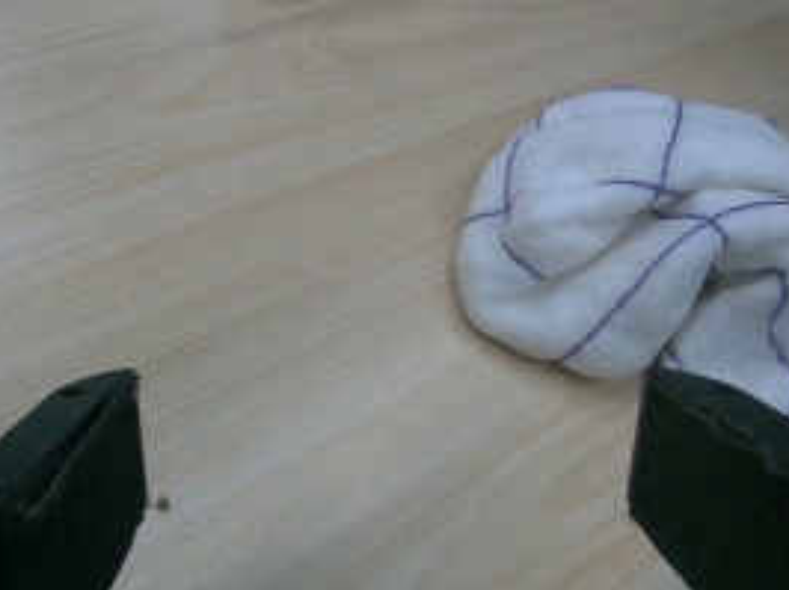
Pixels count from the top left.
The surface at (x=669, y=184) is 42 mm above the table.
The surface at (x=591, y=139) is 37 mm above the table.
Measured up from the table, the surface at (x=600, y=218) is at 33 mm.
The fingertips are 42 mm off the table.
